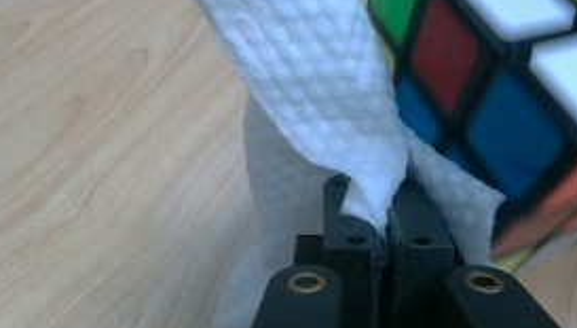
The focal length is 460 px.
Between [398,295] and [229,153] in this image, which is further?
[229,153]

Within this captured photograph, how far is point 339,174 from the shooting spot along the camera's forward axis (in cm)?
9.7

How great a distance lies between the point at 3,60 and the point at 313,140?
21.5 cm

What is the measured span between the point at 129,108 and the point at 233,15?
156mm

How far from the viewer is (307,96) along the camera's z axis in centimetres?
8.7

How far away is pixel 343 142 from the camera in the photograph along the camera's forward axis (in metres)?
0.09

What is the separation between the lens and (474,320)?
0.06 meters

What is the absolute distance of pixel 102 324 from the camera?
16.2 centimetres

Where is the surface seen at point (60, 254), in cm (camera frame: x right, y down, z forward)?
(-8.6, 3.5, 17.8)

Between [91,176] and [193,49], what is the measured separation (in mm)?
89

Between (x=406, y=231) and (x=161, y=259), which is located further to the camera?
(x=161, y=259)

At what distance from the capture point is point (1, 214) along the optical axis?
0.617 ft

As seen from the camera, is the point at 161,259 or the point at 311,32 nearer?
the point at 311,32

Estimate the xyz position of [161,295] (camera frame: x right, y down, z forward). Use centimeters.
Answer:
(-4.6, 4.8, 16.9)

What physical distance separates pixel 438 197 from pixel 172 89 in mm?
173

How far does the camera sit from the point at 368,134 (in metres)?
0.09

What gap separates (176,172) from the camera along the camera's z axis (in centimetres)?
20.3

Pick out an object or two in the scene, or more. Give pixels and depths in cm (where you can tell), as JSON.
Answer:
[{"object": "white textured wipe", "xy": [301, 58], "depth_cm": 8.5}, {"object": "cube", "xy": [554, 58]}]
